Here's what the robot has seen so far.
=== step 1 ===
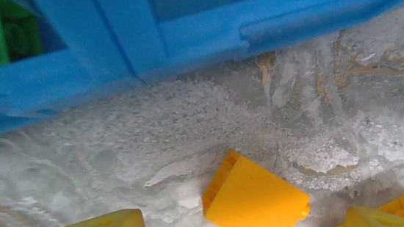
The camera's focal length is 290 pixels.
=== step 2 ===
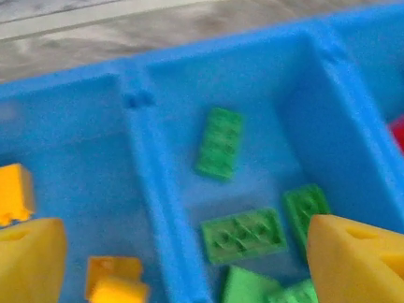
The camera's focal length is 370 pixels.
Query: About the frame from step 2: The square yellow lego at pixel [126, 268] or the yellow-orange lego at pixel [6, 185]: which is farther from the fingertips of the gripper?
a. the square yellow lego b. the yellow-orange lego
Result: b
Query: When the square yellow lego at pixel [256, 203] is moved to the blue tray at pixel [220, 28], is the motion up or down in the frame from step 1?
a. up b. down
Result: a
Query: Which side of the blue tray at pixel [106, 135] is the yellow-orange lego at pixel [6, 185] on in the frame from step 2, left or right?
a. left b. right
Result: a
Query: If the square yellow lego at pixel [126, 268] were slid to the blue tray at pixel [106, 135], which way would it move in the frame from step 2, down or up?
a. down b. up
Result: b
